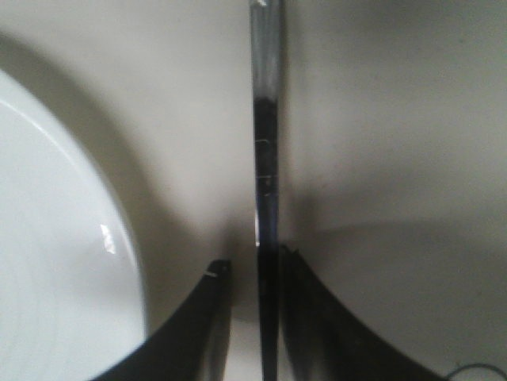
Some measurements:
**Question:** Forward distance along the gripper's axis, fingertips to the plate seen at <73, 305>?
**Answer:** 9 mm.

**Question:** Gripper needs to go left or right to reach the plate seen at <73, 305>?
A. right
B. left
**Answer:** B. left

